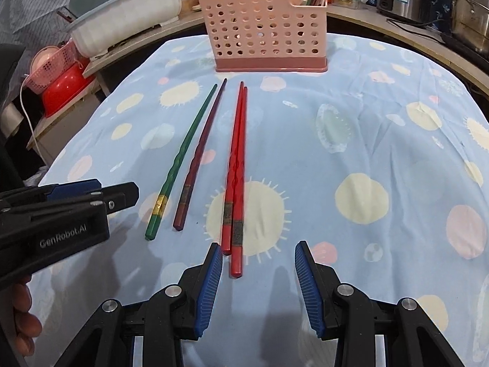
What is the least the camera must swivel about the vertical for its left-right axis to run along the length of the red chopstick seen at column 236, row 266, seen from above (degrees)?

86

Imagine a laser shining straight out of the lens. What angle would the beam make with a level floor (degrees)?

51

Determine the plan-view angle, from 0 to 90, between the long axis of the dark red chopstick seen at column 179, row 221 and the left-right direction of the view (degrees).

73

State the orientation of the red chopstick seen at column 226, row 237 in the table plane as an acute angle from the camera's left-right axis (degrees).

88

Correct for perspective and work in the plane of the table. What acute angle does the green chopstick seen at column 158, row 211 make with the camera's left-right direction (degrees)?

66

